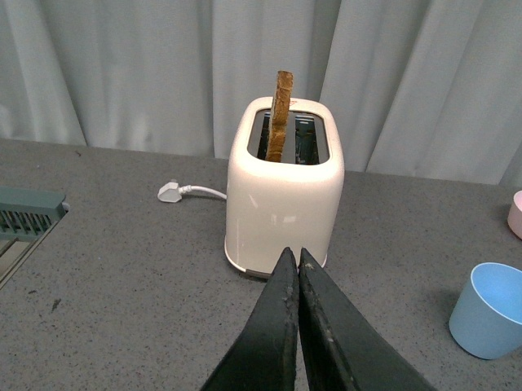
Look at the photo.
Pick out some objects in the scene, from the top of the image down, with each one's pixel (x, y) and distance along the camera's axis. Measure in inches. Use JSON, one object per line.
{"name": "brown bread slice", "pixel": [280, 108], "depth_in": 12.4}
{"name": "white power plug", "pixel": [171, 192], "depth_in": 20.8}
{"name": "white toaster", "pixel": [293, 202], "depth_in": 13.3}
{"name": "green dish rack", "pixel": [25, 214], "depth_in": 20.5}
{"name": "pink cup", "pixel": [515, 215], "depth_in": 20.6}
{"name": "light blue cup", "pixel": [485, 321], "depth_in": 12.5}

